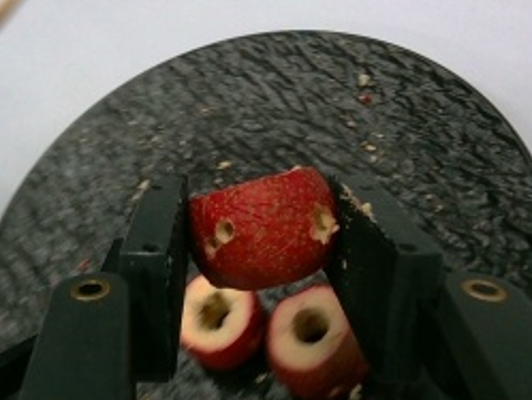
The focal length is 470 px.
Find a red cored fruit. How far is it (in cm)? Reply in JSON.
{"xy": [263, 225], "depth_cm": 8.7}
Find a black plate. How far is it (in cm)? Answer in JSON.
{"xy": [274, 101], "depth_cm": 21.1}
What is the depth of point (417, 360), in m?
0.073
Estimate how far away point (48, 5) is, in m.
0.396
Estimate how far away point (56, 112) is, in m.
0.291
